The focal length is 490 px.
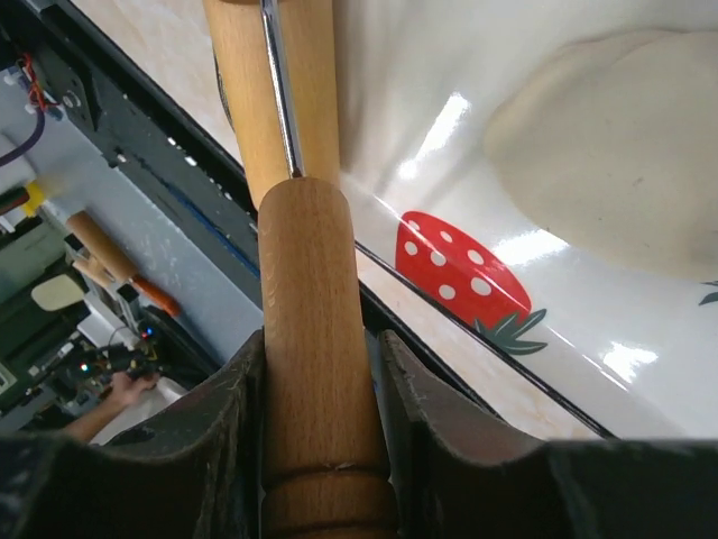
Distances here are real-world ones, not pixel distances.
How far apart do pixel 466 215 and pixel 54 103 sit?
1.291 ft

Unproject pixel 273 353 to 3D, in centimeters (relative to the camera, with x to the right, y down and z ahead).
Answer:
(-2.1, 2.0, 11.7)

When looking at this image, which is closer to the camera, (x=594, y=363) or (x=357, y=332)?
(x=357, y=332)

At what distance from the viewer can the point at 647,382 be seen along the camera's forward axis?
190 mm

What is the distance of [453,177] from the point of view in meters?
0.18

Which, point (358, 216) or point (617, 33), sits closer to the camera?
point (617, 33)

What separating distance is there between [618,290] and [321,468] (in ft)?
0.41

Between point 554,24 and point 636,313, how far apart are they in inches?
4.03

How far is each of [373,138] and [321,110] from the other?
32 mm

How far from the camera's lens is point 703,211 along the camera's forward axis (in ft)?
0.43

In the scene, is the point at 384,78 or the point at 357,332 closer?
the point at 357,332

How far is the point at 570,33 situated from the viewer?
124 mm

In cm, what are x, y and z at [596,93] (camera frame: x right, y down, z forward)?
(6.3, -4.7, 13.0)

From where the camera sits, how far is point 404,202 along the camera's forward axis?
210 millimetres

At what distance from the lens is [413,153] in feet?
0.61

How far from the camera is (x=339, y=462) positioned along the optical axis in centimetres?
9.7

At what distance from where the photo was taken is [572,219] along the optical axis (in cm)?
16.2
